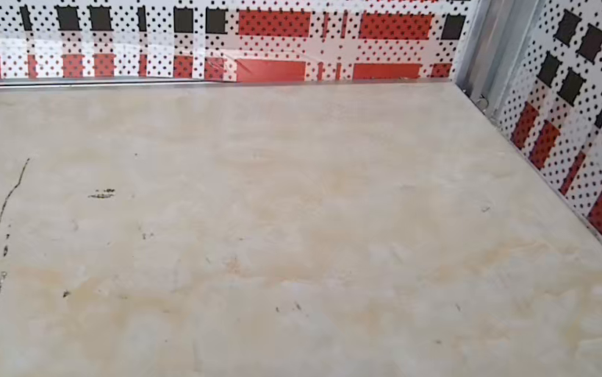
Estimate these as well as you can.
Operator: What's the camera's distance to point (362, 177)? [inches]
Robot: 13.8 inches.
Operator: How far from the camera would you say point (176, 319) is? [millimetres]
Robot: 239 millimetres.
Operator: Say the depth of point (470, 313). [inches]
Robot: 10.7 inches.
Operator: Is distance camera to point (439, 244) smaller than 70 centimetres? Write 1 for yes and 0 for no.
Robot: 1
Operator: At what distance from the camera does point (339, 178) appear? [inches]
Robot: 13.7 inches.
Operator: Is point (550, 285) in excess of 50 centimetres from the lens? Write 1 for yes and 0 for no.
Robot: 0
